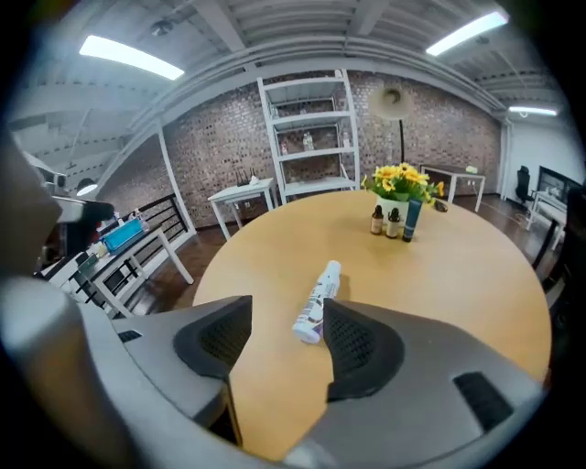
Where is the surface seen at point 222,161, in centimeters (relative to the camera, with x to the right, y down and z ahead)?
(-118.4, -119.6, 215.6)

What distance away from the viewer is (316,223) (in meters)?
0.472

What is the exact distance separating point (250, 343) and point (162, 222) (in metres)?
3.102

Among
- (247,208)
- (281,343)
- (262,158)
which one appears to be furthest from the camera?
(247,208)

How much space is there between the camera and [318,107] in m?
1.668

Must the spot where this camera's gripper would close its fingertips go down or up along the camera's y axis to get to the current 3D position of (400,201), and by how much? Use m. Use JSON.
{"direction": "up", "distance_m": 0.134}

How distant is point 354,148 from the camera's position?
1.400 meters

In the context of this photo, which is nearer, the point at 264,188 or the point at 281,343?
the point at 281,343

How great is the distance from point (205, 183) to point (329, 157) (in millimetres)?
2300

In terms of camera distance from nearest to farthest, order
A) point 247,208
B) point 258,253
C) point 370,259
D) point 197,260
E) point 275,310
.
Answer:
1. point 275,310
2. point 370,259
3. point 258,253
4. point 197,260
5. point 247,208

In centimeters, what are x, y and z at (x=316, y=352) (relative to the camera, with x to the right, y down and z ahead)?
(3.5, 16.4, 14.6)

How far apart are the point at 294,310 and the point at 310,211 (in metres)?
0.440

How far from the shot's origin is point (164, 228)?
2.193m

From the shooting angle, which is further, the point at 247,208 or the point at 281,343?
the point at 247,208

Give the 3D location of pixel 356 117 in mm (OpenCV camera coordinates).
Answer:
(1044, -1752, 1686)

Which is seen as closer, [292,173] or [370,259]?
[370,259]

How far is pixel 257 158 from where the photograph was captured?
210.0 centimetres

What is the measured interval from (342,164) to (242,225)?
2028mm

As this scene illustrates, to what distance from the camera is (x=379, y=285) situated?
21.5cm

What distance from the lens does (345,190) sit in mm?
2177

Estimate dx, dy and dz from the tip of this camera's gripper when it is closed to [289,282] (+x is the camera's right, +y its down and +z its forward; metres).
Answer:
(0.006, 0.055, 0.162)

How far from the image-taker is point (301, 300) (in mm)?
226

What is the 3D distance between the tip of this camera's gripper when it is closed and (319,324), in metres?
0.096

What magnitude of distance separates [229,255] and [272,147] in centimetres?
144.5

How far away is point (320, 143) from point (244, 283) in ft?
7.469

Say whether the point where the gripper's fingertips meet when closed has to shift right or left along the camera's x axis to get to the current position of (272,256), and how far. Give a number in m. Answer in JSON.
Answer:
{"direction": "left", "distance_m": 0.039}

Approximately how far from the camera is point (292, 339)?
16.8 cm
